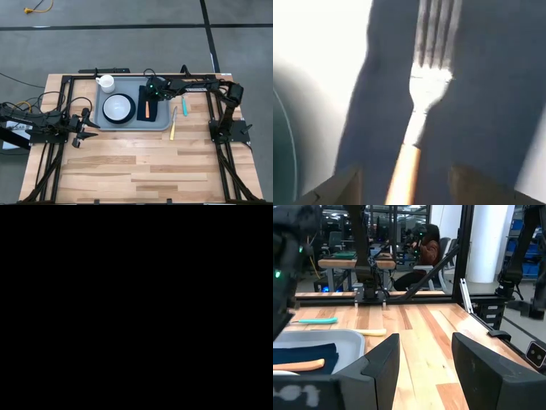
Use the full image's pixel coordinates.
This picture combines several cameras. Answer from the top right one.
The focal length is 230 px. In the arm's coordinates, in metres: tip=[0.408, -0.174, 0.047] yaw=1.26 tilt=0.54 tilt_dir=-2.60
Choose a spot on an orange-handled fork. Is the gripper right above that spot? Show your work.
Orange-handled fork: pixel (413, 136)
Spot straight below the gripper: (429, 157)
Error right in the picture: about -0.011 m
Error up in the picture: about 0.013 m
Picture right, in the arm's axes = (cos(yaw), sin(yaw)) = (cos(1.26), sin(1.26)) = (0.306, 0.952)
Picture up, in the arm's axes = (-sin(yaw), cos(yaw)) = (-0.952, 0.306)
Move = error right * picture right + error up * picture up = -0.011 * (0.306, 0.952) + 0.013 * (-0.952, 0.306) = (-0.016, -0.006) m
Target = tip + move = (0.408, -0.174) + (-0.016, -0.006) = (0.392, -0.180) m
Distance to move = sqrt((-0.016)^2 + (-0.006)^2) = 0.017 m
Lined up (within 0.02 m)? 0.017 < 0.02, so yes
